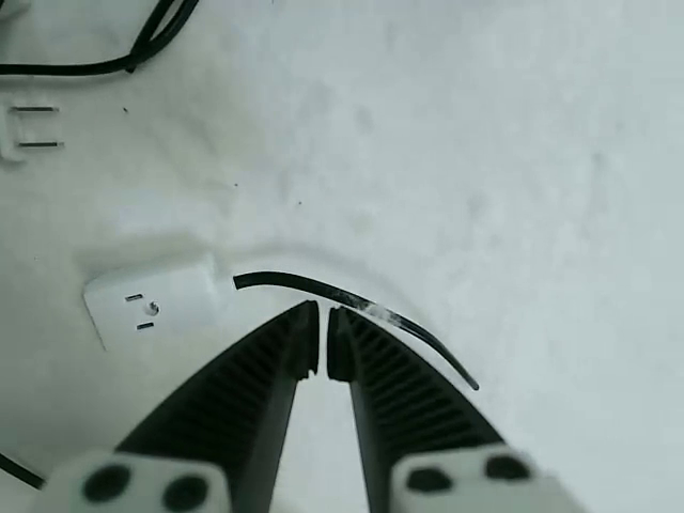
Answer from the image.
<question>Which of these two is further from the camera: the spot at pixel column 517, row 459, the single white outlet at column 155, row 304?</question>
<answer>single white outlet at column 155, row 304</answer>
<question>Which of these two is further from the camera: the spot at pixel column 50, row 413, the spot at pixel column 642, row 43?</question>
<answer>spot at pixel column 50, row 413</answer>
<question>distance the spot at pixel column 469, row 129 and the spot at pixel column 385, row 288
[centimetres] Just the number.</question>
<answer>7.1</answer>
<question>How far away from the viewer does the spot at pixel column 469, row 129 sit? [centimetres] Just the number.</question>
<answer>18.1</answer>
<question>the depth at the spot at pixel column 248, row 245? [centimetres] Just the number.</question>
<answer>19.7</answer>
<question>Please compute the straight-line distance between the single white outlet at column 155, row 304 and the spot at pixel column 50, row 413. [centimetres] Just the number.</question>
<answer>7.9</answer>
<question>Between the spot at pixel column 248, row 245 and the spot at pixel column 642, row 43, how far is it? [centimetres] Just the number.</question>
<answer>16.3</answer>
